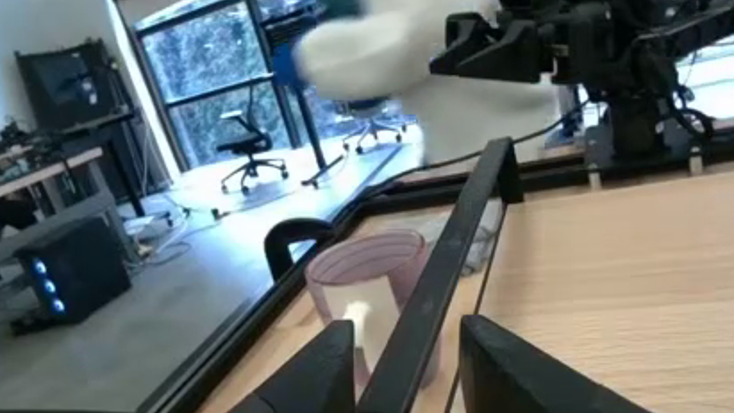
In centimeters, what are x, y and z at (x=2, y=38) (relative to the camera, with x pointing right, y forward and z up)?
(-256.4, 404.1, 117.8)

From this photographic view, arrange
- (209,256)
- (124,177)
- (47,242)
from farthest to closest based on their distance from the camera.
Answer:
(124,177) → (209,256) → (47,242)

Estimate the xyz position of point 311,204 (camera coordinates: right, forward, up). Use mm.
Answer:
(-385, 4013, 7)

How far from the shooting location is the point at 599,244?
226mm

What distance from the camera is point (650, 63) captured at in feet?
2.107

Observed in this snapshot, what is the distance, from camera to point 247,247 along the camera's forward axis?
3.613 meters

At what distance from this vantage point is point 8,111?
3931 millimetres

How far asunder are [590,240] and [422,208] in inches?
22.68

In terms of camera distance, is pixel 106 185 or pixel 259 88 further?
pixel 259 88

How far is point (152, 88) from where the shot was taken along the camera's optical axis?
17.342ft

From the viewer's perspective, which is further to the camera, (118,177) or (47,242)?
(118,177)

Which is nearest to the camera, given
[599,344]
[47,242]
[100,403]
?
[599,344]

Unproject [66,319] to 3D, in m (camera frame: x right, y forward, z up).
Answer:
(-1.633, 3.057, -0.613)

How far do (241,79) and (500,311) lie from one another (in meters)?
5.257

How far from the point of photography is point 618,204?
0.259 metres

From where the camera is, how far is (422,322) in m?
0.139

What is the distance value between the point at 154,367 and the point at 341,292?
228.9cm

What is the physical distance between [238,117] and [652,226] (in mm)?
5271

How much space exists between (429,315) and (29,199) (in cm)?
383.7

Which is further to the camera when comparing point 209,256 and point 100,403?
point 209,256

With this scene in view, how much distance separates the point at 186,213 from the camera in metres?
4.637

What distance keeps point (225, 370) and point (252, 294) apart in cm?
241.2

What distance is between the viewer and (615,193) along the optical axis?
0.901 feet
